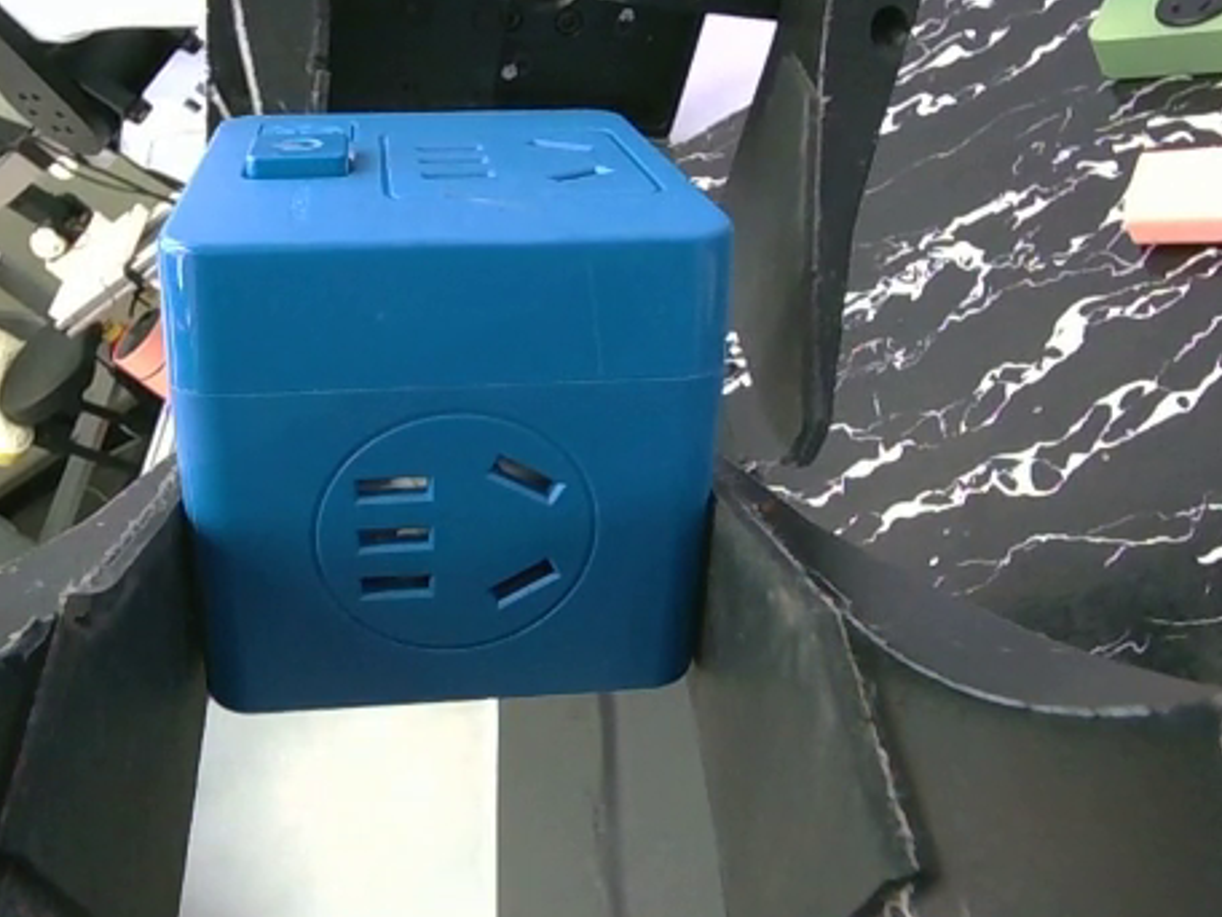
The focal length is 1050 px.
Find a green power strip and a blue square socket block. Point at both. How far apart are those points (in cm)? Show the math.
Green power strip: at (1191, 25), depth: about 51.4 cm
Blue square socket block: at (446, 320), depth: about 10.4 cm
Gap in the image plane: about 38.9 cm
Depth gap = 51.4 - 10.4 = 41.0 cm
Distance = sqrt(gap in the image plane^2 + depth gap^2) = sqrt(38.9^2 + 41.0^2) = 56.5 cm
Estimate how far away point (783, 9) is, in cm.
21.2
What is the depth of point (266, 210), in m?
0.108
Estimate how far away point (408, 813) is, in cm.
57.0
